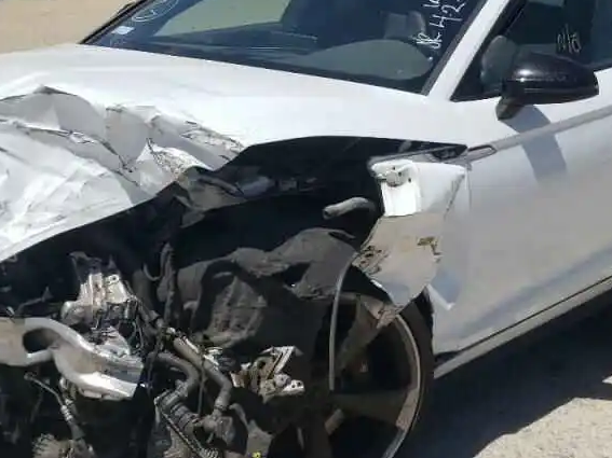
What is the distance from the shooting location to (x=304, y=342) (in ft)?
10.2

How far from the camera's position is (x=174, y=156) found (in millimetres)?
3060

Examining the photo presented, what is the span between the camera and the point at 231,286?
10.1ft

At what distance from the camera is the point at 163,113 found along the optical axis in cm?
311

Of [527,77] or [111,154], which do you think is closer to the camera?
[111,154]

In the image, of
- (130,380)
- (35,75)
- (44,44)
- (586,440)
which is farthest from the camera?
(44,44)

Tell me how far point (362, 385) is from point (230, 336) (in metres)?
0.62

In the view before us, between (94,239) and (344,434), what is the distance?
3.36ft

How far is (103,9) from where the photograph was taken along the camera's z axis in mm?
18547

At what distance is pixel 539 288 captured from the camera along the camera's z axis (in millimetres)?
4079

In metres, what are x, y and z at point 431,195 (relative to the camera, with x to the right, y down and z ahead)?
(0.36, -0.10, 3.31)

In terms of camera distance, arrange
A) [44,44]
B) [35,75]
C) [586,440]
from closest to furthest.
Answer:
1. [35,75]
2. [586,440]
3. [44,44]

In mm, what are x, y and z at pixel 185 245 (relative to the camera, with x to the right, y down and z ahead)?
(-336, 45, 3227)

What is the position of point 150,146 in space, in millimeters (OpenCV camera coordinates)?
(-414, -221, 3095)

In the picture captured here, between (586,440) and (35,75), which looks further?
(586,440)

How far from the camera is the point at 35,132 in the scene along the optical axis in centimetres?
319

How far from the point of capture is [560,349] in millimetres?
5012

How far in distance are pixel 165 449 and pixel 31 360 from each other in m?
0.42

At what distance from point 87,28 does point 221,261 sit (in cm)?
1335

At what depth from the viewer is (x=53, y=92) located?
3229mm

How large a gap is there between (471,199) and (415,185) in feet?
1.25

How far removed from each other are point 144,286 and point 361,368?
76 centimetres
